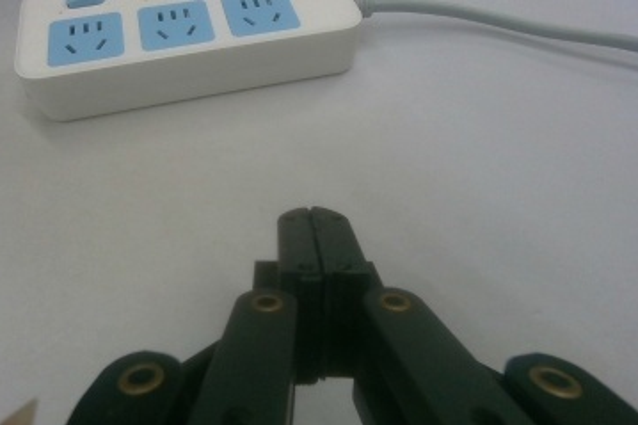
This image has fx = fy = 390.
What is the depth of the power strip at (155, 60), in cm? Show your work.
Real size ≈ 16.1 cm
Opposite edges: (16, 60), (350, 60)
Apparent size = 350 - 16 = 334 px
Depth = focal length × real size / apparent size = 390 × 16.1 / 334 = 18.8 cm
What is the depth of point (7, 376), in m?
0.134
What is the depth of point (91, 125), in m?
0.193
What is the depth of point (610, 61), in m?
0.222
